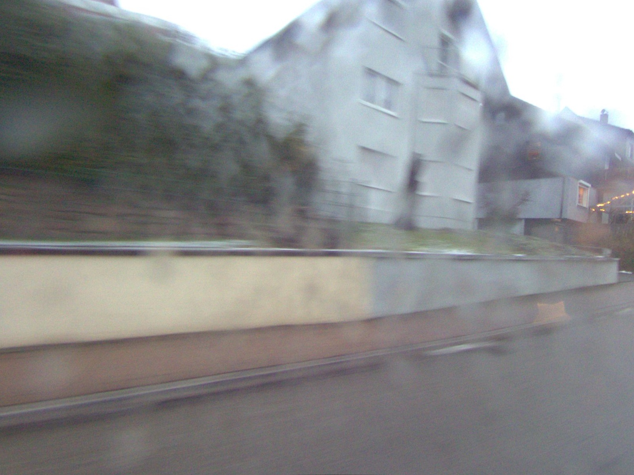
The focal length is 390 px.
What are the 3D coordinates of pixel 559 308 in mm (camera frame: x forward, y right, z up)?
(8107, 5219, -1474)

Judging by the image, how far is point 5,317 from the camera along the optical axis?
4.86 m

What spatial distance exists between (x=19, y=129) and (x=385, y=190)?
405 inches

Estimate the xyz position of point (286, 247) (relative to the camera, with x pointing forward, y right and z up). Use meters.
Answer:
(6.41, -0.49, -0.15)

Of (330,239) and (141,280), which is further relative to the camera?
(330,239)

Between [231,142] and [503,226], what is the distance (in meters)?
10.5

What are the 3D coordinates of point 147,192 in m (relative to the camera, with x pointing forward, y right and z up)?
(7.71, -3.24, 0.83)

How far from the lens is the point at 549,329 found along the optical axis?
703cm

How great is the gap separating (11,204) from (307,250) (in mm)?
4850

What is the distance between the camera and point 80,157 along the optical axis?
265 inches

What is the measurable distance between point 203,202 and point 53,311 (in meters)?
3.26

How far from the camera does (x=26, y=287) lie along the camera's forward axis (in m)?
4.96

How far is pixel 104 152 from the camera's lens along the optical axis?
684cm

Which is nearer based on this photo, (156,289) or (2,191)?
(156,289)

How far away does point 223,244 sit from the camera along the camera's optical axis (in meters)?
6.48

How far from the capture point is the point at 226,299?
19.0 ft

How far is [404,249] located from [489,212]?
24.8ft

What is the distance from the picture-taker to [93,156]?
681 centimetres

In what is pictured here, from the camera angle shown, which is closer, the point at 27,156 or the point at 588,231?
the point at 27,156

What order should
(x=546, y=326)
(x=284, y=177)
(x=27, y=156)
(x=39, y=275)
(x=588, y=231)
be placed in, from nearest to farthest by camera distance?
1. (x=39, y=275)
2. (x=27, y=156)
3. (x=546, y=326)
4. (x=284, y=177)
5. (x=588, y=231)

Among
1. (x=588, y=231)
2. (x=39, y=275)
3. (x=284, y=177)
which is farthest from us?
(x=588, y=231)

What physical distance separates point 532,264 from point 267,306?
7.46 metres

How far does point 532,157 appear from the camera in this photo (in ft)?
75.4
